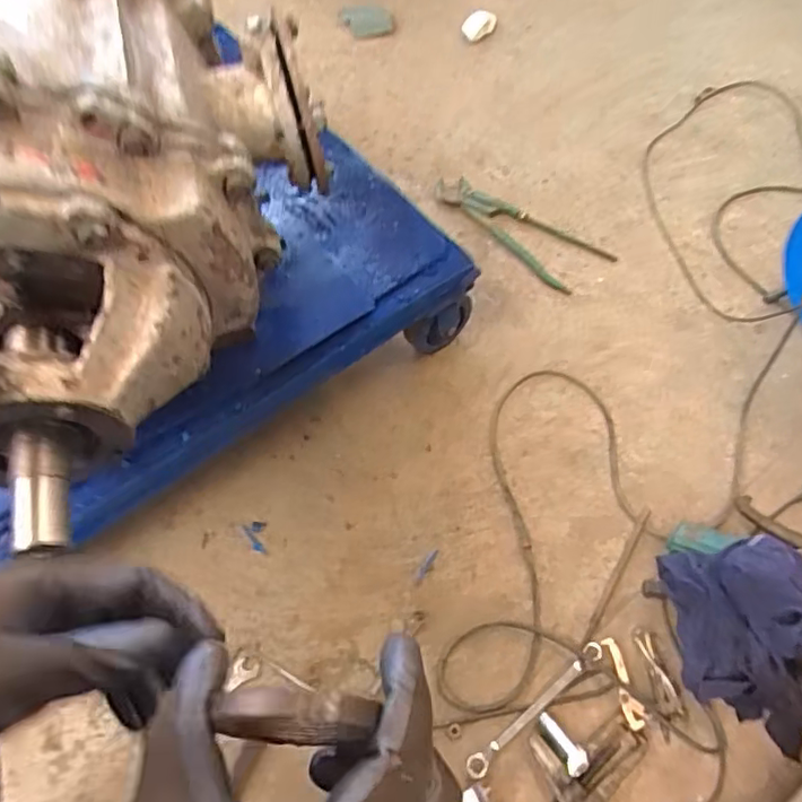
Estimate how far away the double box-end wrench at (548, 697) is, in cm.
91.8
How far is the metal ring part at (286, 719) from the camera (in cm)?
25.6
